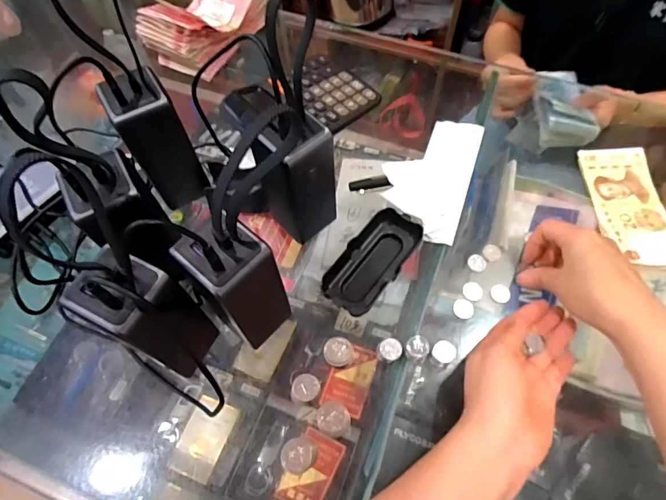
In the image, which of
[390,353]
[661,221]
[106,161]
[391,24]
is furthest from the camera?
[391,24]

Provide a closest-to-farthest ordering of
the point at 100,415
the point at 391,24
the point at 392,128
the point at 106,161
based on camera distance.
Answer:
the point at 106,161 < the point at 100,415 < the point at 391,24 < the point at 392,128

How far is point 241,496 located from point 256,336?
0.873ft

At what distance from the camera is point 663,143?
1453mm

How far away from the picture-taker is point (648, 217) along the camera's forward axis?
0.423 m

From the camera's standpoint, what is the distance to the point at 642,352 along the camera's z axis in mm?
279

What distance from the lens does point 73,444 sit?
50.3cm

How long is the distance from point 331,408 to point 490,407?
122 mm

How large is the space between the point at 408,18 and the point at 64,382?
1445mm

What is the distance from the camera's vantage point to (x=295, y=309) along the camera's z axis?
58.9cm

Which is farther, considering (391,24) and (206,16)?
(391,24)

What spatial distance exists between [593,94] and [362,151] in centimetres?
36.5

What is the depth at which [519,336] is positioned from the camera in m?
0.326

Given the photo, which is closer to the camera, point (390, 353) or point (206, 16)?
point (390, 353)

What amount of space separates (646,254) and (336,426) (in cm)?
33.7

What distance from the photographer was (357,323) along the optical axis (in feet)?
1.857

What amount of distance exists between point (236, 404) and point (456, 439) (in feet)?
1.067

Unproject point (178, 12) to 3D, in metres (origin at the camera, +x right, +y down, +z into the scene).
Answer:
(-0.184, -0.284, 0.515)

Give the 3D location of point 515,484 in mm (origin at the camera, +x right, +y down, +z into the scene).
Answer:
(120, 155, 271)

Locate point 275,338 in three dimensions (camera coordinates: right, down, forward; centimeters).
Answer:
(-7.6, 11.9, 56.7)

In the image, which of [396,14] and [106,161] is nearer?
[106,161]

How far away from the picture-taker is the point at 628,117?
2.308 feet

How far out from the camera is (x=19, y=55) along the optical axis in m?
0.702
